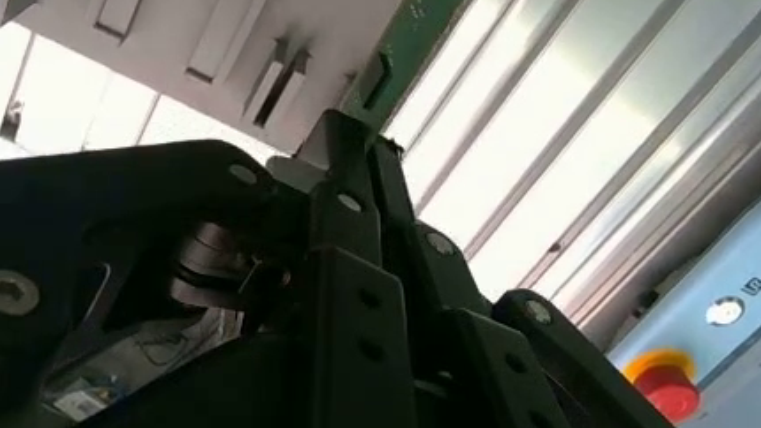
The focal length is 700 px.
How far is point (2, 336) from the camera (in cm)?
6.9
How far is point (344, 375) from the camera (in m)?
0.078
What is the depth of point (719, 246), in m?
0.327
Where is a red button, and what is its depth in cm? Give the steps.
Position in the image: (664, 384)
Edge pixels: (650, 368), (690, 412)
Apparent span = √((690 − 650)² + (412 − 368)²) = 59 px
Actual span ≈ 2.8 cm
Distance from the camera = focal length × actual span / apparent span = 700 × 2.8 / 59 = 33.2 cm
